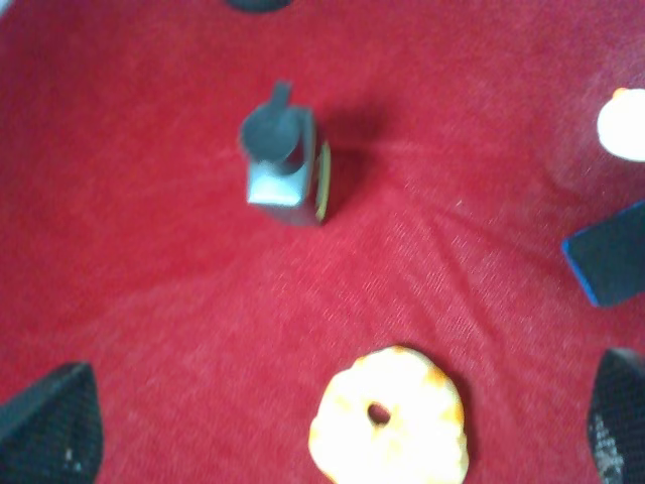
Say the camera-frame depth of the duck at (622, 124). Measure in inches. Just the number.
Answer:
16
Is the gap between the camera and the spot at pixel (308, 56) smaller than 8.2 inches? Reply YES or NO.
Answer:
NO.
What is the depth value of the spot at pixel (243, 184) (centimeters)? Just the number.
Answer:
46
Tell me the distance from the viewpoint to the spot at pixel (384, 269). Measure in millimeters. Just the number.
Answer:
449
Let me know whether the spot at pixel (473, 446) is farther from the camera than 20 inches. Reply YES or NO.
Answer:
NO.
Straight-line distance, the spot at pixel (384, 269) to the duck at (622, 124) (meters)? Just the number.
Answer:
0.19
